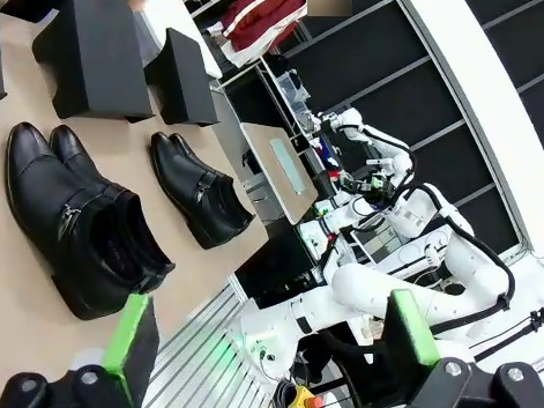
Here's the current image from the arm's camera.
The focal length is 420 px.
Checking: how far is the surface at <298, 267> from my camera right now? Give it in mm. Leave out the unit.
2155

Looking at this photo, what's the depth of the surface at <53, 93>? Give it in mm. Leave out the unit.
612

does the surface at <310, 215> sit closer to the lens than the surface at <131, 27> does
no

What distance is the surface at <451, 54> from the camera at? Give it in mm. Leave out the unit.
4018

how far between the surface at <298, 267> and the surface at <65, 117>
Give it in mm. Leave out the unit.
1682

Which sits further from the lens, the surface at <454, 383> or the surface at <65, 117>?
surface at <65, 117>

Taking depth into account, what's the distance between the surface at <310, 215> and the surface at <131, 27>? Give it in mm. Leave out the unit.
1810

